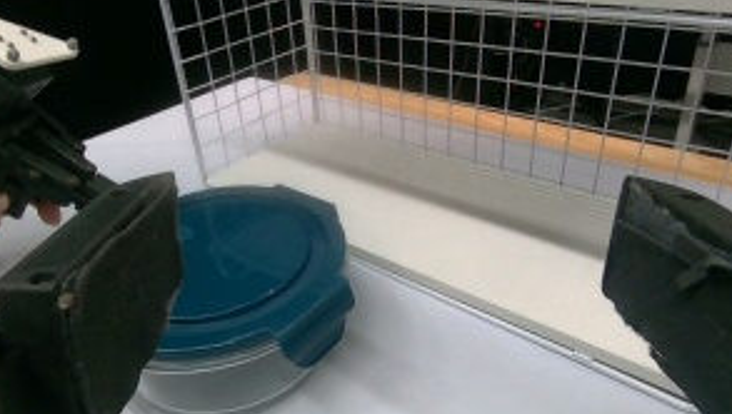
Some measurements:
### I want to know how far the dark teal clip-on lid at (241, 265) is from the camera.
0.282 metres

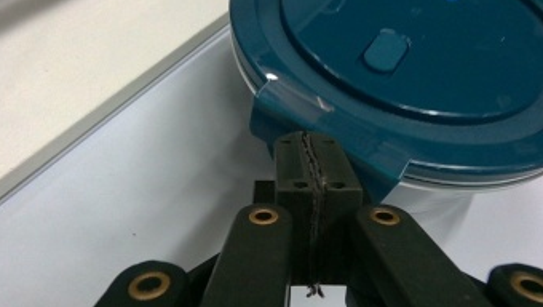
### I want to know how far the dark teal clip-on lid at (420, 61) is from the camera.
0.117 metres

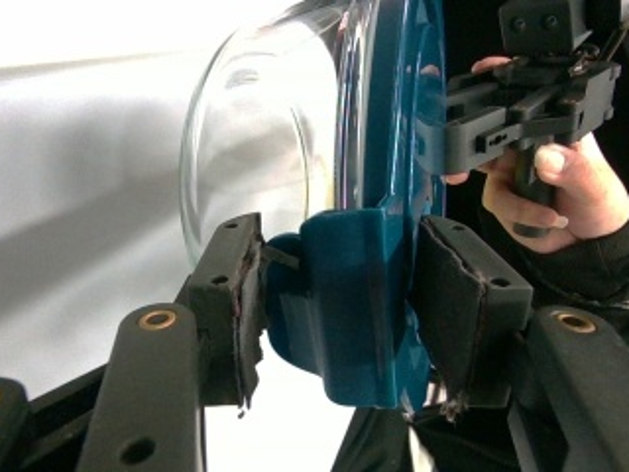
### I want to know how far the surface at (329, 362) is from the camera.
0.098 metres

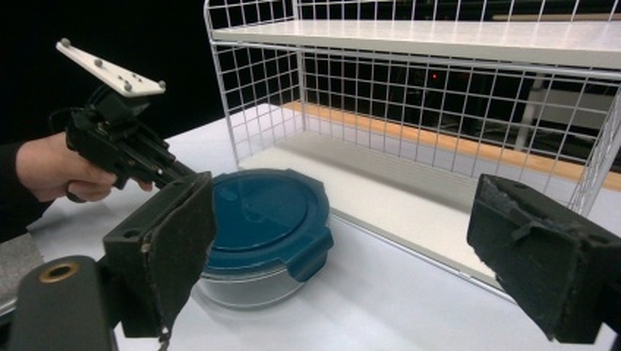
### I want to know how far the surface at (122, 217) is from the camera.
0.405 metres

